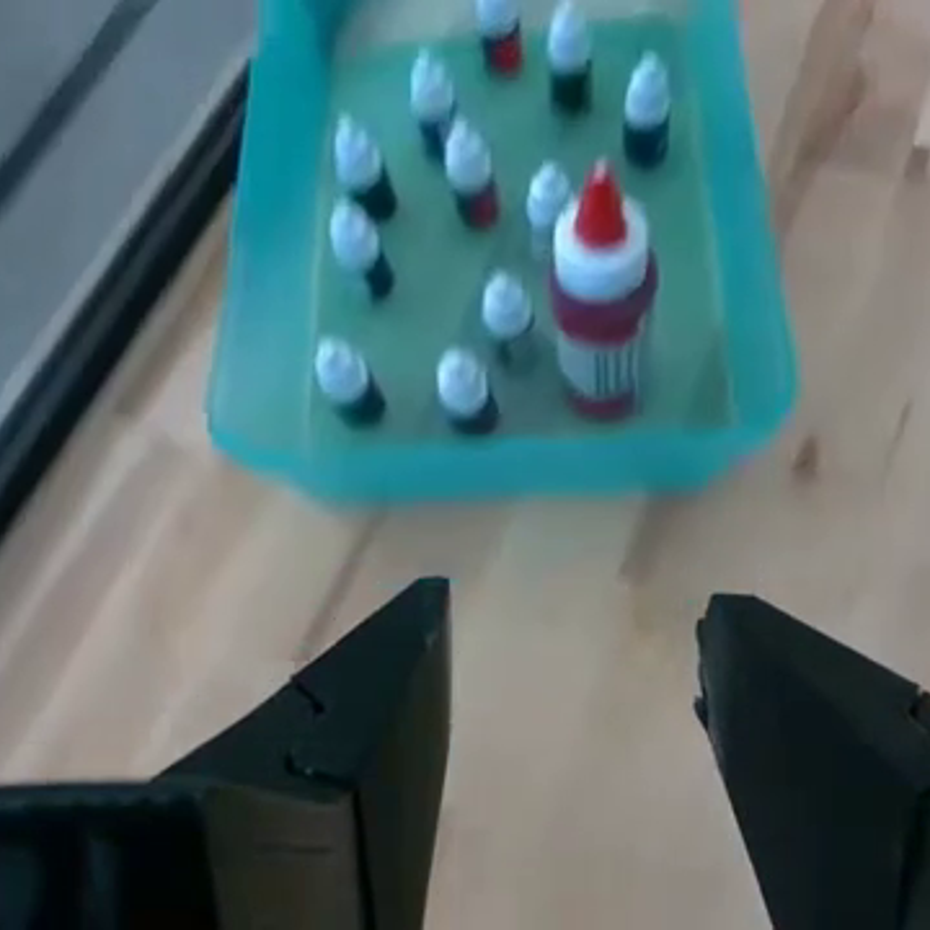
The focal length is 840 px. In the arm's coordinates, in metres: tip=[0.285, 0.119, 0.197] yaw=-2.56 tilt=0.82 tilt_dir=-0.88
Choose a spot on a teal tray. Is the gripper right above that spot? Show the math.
Teal tray: pixel (337, 47)
Spot straight below the gripper: (608, 781)
Gap right in the picture ≈ -0.112 m
Gap up in the picture ≈ 0.333 m
Picture right, in the arm's axes = (cos(yaw), sin(yaw)) = (cos(-2.56), sin(-2.56)) = (-0.836, -0.549)
Picture up, in the arm's axes = (-sin(yaw), cos(yaw)) = (0.549, -0.836)
Move = gap right × picture right + gap up × picture up = -0.112 × (-0.836, -0.549) + 0.333 × (0.549, -0.836) = (0.276, -0.217) m
Target = tip + move = (0.285, 0.119) + (0.276, -0.217) = (0.561, -0.098) m
Length of the move = √(0.276² + (-0.217)²) = 0.351 m
Lined up (within 0.02 m)? 0.351 ≥ 0.02, so no
